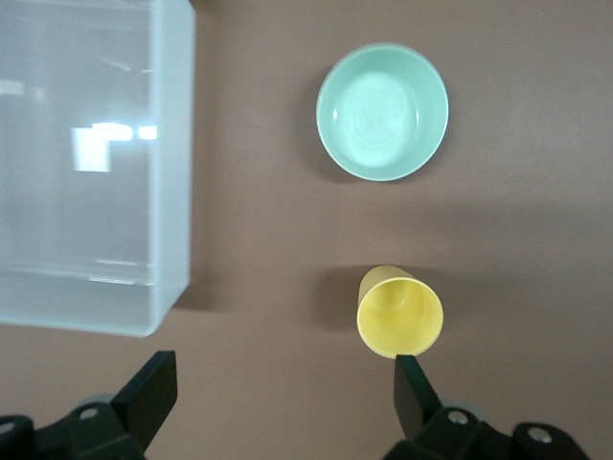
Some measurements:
**how wide the bowl at x=381, y=101 is? Tell me briefly.**
4.7 inches or so.

